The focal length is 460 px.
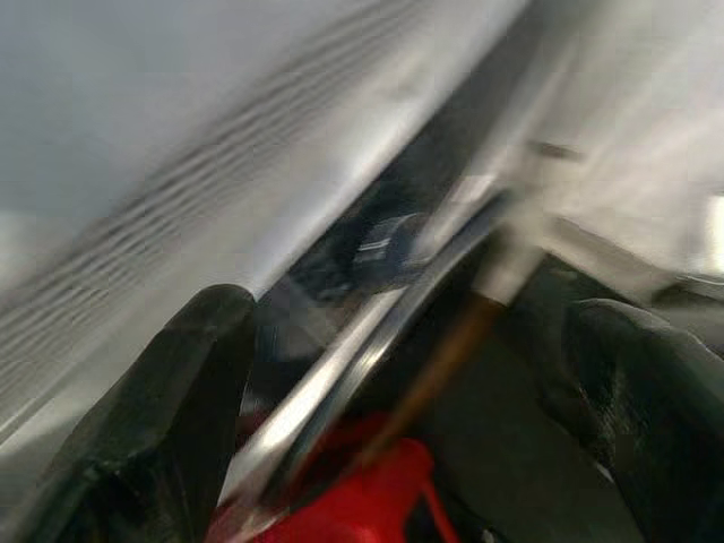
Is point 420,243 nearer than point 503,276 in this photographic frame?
Yes

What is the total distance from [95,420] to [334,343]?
23.1 centimetres

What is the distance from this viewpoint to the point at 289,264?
20.9 centimetres

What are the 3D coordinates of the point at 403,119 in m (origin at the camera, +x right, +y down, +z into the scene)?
(0.019, -0.073, 0.225)

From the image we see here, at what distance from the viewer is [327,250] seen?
0.231 m

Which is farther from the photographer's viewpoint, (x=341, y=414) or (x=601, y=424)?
(x=341, y=414)

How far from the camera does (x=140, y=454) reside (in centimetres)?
5.6

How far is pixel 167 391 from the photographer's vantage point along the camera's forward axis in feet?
0.209

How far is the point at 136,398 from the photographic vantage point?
2.49 inches

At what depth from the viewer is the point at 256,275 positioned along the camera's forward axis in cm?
19.1

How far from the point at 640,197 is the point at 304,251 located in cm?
38.8

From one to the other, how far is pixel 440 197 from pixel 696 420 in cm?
26.1

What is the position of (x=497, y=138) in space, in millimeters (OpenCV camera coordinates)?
(103, -102, 359)

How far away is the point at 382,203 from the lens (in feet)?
0.823

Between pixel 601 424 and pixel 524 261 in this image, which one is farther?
pixel 524 261

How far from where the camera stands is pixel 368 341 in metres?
0.318

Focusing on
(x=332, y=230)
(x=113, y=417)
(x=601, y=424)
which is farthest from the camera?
(x=332, y=230)

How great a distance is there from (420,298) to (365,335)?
51 millimetres

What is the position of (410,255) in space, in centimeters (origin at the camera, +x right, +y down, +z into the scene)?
(2.8, -0.9, 28.6)

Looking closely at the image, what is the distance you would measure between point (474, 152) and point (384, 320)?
5.42 inches

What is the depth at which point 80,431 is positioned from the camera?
6.0cm

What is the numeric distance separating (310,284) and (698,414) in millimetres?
187

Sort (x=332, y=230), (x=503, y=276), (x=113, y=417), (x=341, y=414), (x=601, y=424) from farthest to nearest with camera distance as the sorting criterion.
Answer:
(x=503, y=276)
(x=341, y=414)
(x=332, y=230)
(x=601, y=424)
(x=113, y=417)
